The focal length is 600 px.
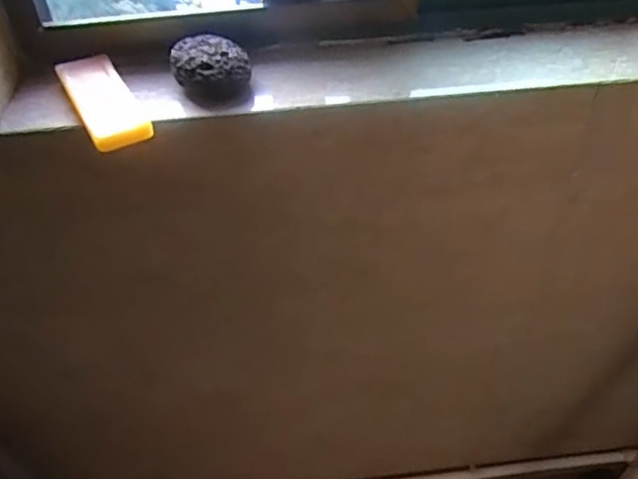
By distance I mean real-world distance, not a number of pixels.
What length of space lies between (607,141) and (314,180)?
1.040ft

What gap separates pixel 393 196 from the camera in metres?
0.700

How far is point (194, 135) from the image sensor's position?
57.8 centimetres

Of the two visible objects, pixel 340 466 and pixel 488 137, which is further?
pixel 340 466

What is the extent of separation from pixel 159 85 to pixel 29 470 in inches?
27.01

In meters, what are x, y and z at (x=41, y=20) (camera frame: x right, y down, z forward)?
(-0.275, -0.217, 0.596)

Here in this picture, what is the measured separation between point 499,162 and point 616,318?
41.2 centimetres

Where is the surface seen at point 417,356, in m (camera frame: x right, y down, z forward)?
(0.171, 0.203, 1.043)

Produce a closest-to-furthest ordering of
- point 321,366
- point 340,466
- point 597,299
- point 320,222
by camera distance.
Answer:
point 320,222 → point 597,299 → point 321,366 → point 340,466

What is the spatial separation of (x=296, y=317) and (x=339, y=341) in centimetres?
10.0

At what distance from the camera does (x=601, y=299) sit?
88.2cm

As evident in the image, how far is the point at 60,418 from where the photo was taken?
95.2cm

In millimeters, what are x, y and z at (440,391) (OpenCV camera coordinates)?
(222, 279, 1106)

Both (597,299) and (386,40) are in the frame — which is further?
(597,299)

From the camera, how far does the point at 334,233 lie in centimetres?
75.6

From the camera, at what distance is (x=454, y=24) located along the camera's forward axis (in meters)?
0.647

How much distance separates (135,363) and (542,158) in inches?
27.85

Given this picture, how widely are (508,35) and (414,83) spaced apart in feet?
0.463

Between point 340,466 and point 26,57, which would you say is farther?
point 340,466

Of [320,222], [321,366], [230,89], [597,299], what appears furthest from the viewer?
[321,366]

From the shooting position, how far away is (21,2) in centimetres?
56.2

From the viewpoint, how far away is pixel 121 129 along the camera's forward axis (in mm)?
543

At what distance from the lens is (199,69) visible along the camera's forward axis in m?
0.555
